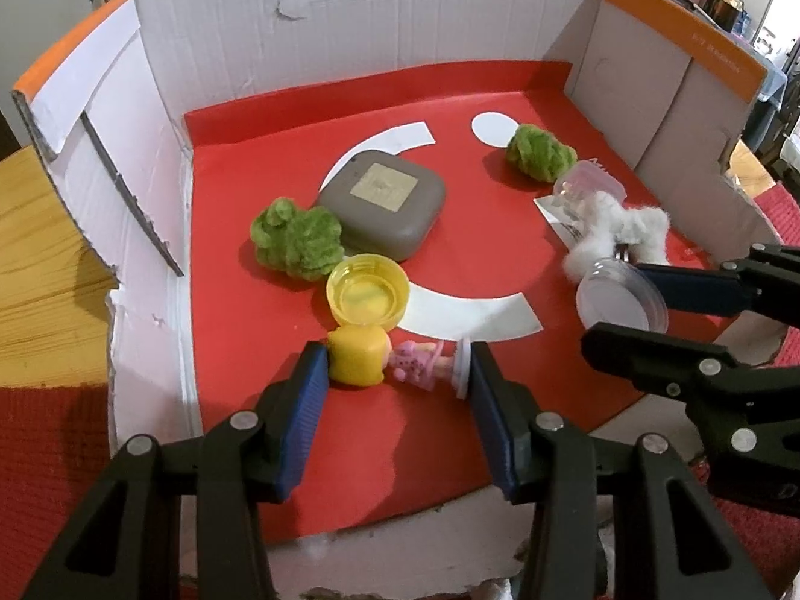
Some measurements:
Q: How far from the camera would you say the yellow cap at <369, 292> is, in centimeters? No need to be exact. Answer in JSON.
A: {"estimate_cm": 14}
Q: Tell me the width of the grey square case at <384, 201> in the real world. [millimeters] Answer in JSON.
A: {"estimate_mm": 48}
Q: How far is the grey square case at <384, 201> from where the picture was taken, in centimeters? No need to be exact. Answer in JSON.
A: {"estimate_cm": 15}
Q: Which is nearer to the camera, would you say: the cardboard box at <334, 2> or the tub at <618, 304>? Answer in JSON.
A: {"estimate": "tub"}
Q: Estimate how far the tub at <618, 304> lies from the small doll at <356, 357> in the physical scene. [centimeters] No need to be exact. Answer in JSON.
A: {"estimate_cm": 10}
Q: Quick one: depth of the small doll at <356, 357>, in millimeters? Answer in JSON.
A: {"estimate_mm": 111}
